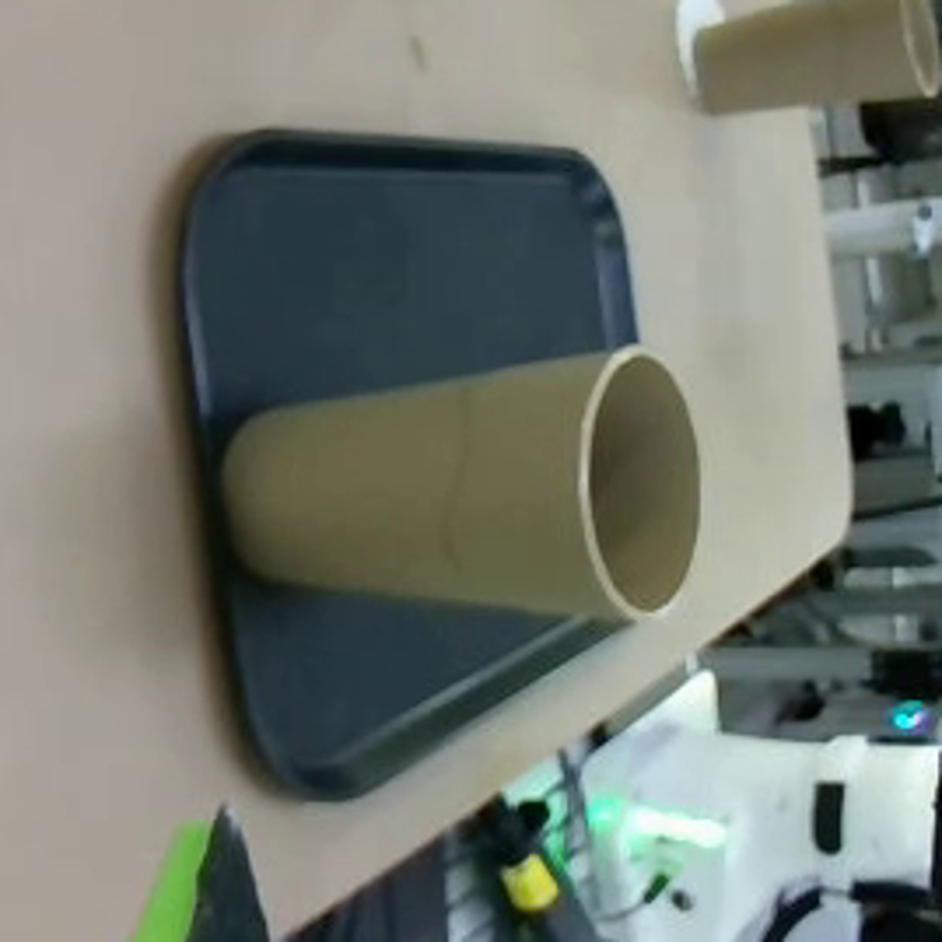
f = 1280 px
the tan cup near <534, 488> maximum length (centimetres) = 16.4
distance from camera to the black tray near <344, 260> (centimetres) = 52.6
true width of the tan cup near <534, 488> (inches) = 2.8
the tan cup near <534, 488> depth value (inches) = 14.4
